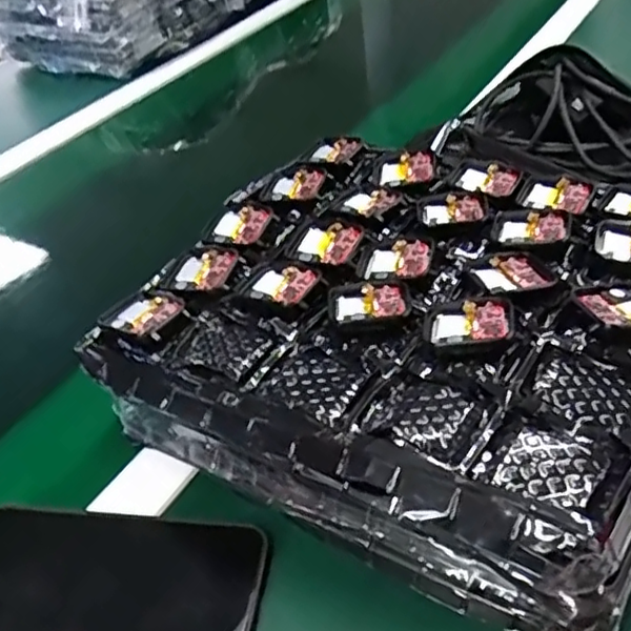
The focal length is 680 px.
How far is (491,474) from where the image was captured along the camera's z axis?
0.267 meters

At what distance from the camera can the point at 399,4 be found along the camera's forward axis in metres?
1.360

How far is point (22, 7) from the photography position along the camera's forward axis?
95.7 centimetres

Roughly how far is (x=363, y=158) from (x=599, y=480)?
307 mm

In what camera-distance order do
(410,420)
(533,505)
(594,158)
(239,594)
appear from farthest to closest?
(594,158) > (239,594) > (410,420) > (533,505)

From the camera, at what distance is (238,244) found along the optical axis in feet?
1.409

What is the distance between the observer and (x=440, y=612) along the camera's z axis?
0.327 metres

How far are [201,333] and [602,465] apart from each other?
0.208m

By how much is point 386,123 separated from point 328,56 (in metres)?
0.217

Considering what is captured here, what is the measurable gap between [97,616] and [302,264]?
20.9 cm

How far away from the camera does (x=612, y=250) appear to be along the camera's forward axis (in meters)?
0.361

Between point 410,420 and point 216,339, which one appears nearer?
point 410,420

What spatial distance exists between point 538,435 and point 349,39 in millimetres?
1336

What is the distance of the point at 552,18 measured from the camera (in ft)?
4.171

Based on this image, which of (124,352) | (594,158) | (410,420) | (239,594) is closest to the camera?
(410,420)

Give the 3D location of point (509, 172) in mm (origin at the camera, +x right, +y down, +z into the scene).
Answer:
(127, -93, 442)

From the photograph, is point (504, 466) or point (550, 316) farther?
point (550, 316)

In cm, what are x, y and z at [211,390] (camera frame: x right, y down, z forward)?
(-4.9, 3.6, 33.0)

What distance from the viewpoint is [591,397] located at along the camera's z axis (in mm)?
291

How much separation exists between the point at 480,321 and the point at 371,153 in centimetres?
21.1

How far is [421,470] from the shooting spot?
0.880 ft

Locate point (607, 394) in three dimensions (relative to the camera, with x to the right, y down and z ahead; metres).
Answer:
(0.127, 0.035, 0.292)

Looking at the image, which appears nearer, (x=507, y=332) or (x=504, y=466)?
(x=504, y=466)
